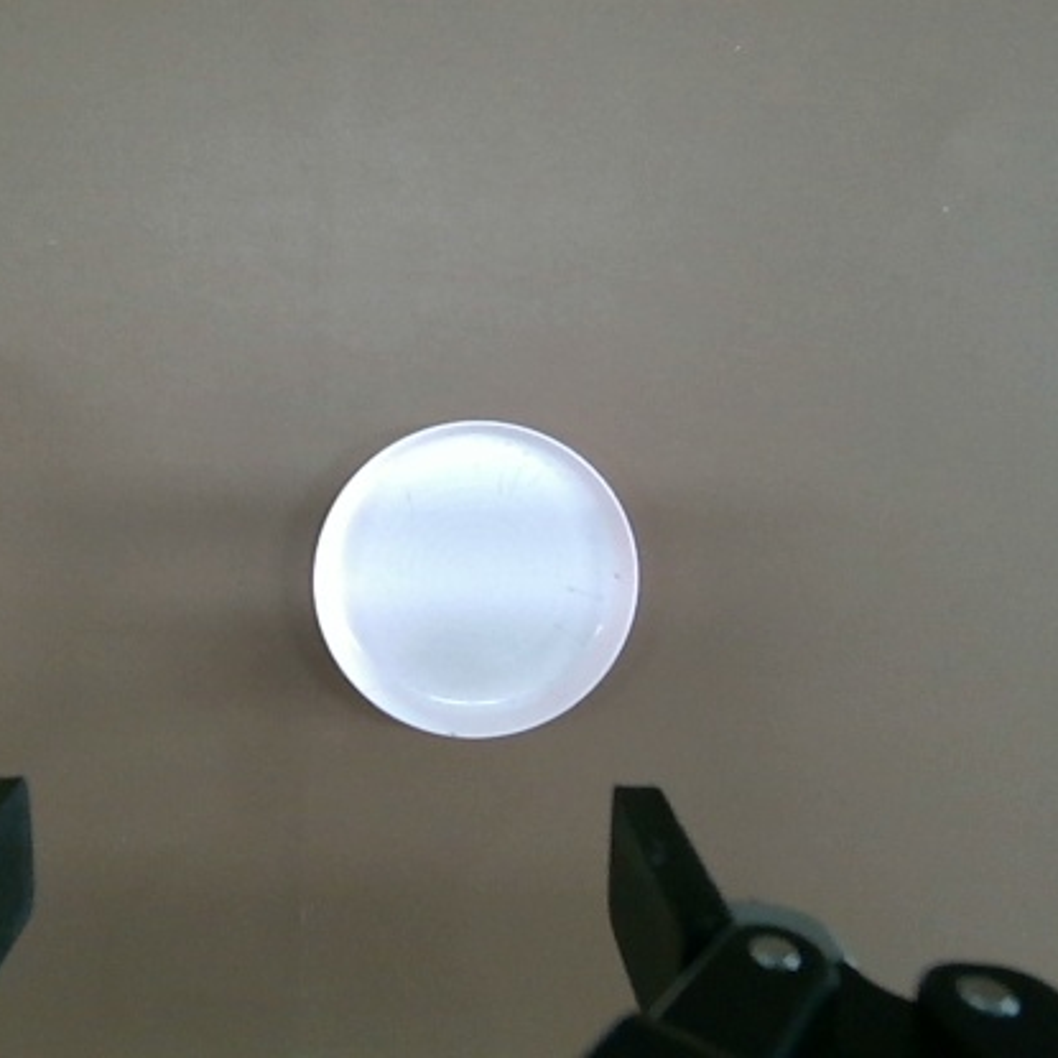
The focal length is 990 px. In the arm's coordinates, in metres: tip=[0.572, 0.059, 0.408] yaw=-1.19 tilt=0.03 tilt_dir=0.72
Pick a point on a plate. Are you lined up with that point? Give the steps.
Plate: at (478, 562)
Spot straight below the gripper: (378, 493)
Offset right in the picture ≈ 0.057 m
Offset up in the picture ≈ -0.041 m
Picture right, in the arm's axes = (cos(yaw), sin(yaw)) = (cos(-1.19), sin(-1.19)) = (0.372, -0.928)
Picture up, in the arm's axes = (-sin(yaw), cos(yaw)) = (0.928, 0.372)
Move = offset right × picture right + offset up × picture up = 0.057 × (0.372, -0.928) + (-0.041) × (0.928, 0.372) = (-0.017, -0.068) m
Target = tip + move = (0.572, 0.059) + (-0.017, -0.068) = (0.555, -0.009) m
Distance to move = √((-0.017)² + (-0.068)²) = 0.070 m
Lined up (within 0.02 m)? 0.070 ≥ 0.02, so no
